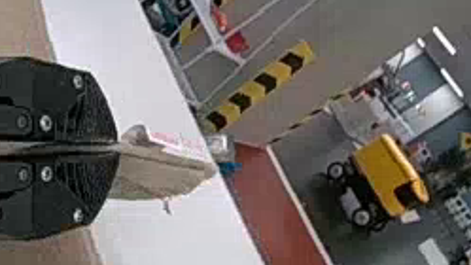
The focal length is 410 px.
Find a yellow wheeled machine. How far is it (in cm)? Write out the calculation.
Position in the image: (379, 182)
Endpoints: (359, 150), (395, 217)
Size in pixels = √((395 - 359)² + (217 - 150)²) = 76 px
Real size ≈ 72.3 cm
Depth = focal length · real size / size in pixels = 410 · 72.3 / 76 = 390.0 cm
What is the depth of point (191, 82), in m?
2.54
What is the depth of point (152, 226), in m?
0.38
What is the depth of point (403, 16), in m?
2.35
